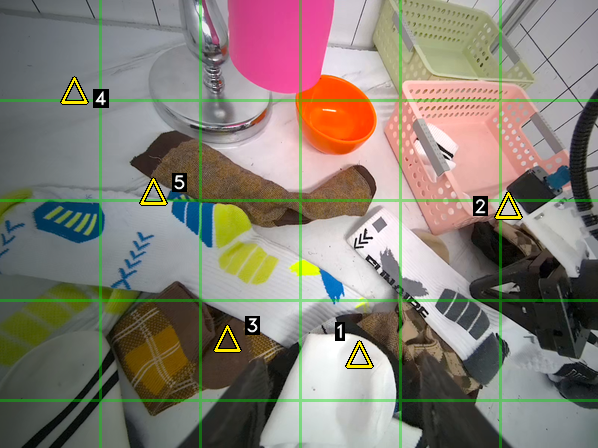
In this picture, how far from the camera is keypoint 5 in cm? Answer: 28.5
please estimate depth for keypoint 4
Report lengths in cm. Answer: 32.8
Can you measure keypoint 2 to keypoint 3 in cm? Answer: 27.6
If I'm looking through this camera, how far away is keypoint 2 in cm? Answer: 21.1
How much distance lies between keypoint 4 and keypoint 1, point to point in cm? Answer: 40.7
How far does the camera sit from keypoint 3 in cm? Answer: 22.1
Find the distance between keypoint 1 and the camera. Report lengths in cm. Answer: 20.4
